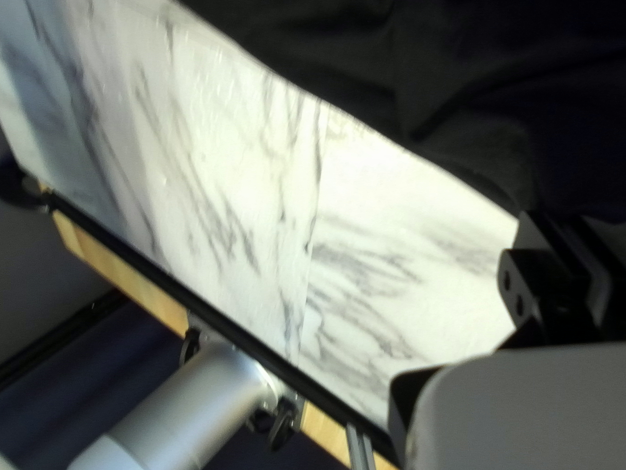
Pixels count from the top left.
Query: Camera-to-spot at (191, 427) range? No need to be exact.
Result: Roughly 49 cm.
Query: Seen from the camera, which is farther off, the spot at (367, 96) or the spot at (452, 52)?
Result: The spot at (367, 96).
Query: Depth to the spot at (439, 136), please. No need to be exact.
Result: Roughly 20 cm.
